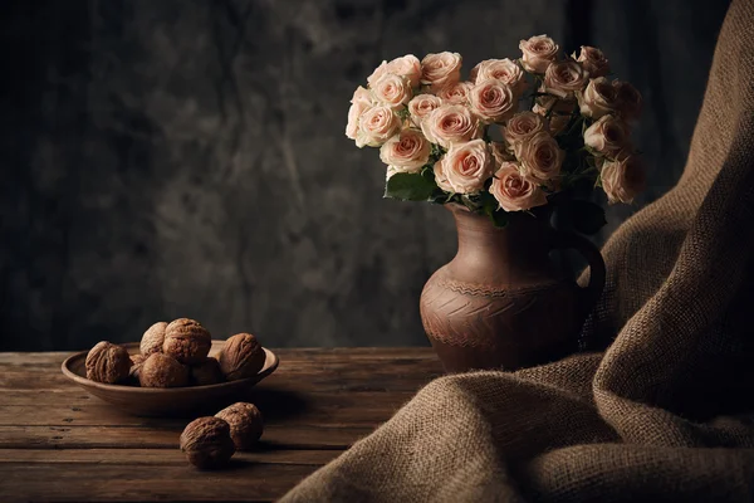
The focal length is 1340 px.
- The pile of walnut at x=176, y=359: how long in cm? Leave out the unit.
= 14.3
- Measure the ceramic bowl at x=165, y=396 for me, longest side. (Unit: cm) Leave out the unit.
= 16.3
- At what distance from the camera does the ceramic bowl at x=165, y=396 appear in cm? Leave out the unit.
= 103.7
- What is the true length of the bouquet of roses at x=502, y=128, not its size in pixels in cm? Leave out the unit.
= 22.9
